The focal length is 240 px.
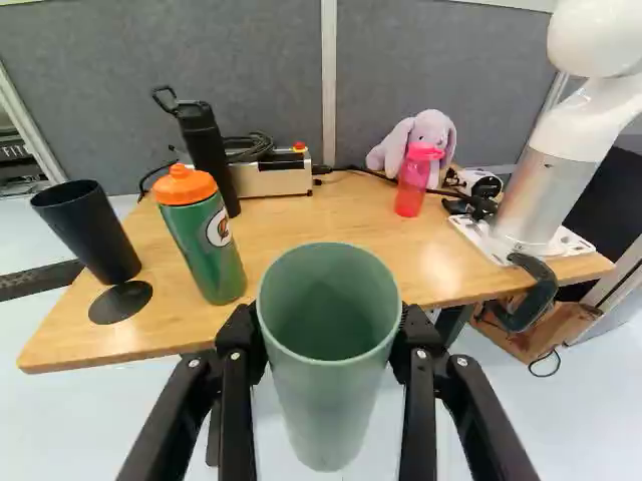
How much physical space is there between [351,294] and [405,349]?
48 mm

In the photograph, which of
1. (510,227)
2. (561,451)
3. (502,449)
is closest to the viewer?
(502,449)

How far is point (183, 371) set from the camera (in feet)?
0.371

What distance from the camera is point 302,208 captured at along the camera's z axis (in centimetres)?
65.6

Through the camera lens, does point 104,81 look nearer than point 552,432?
Yes

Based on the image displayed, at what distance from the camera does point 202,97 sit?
2.289 feet

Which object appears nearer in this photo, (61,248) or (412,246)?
(412,246)

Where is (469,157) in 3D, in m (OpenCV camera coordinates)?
(0.586, -0.386, 0.990)

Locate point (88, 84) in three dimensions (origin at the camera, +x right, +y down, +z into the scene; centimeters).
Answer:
(-65.4, -44.9, 61.9)

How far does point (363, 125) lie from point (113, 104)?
2.478ft

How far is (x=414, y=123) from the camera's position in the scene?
64.6cm

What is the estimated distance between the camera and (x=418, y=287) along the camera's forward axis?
1.442 feet

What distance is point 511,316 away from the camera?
19.64 inches

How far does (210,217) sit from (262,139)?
502 millimetres

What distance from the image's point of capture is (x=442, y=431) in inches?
32.66

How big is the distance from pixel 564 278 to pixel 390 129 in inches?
26.82

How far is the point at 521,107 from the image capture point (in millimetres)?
894
